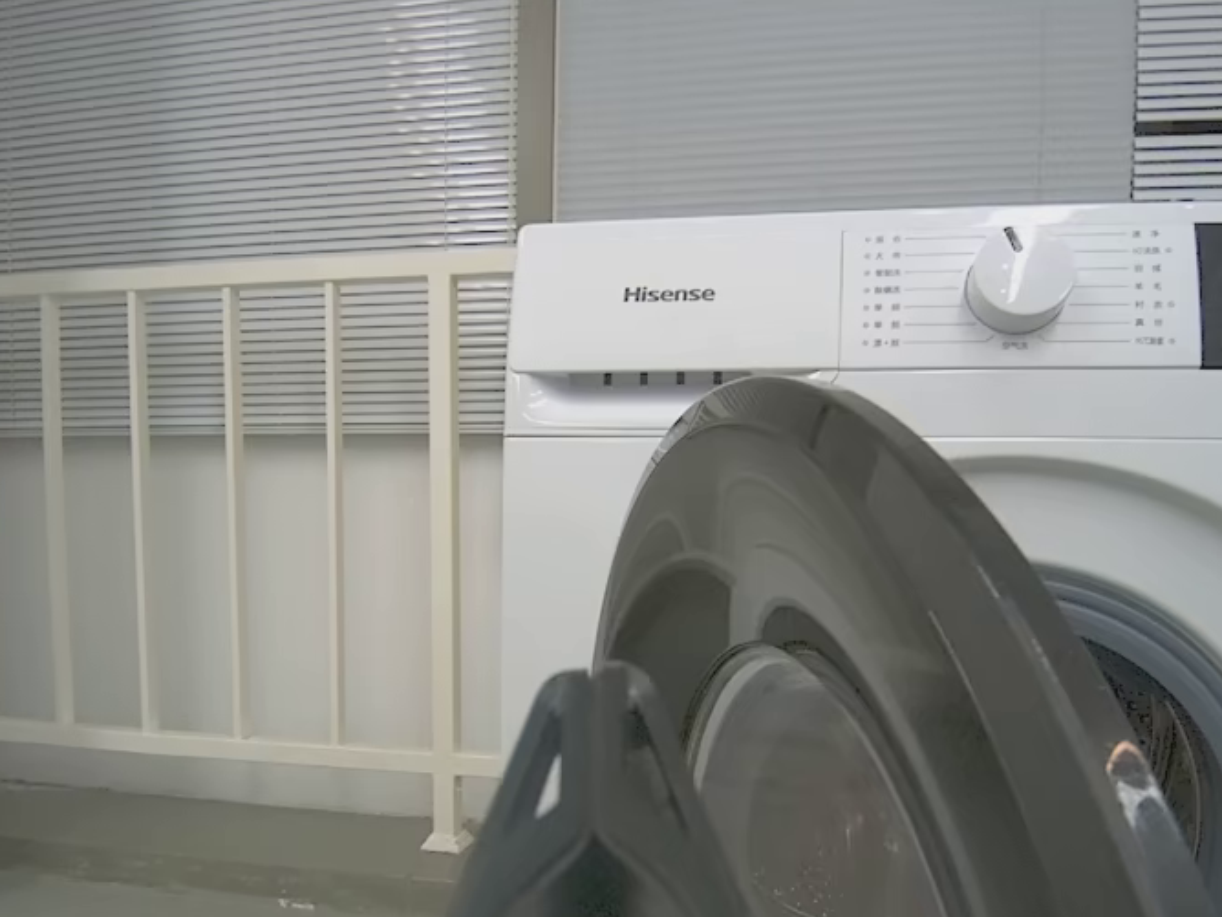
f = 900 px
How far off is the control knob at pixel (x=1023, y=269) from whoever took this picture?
47.4 centimeters

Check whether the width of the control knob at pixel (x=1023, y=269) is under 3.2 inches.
yes

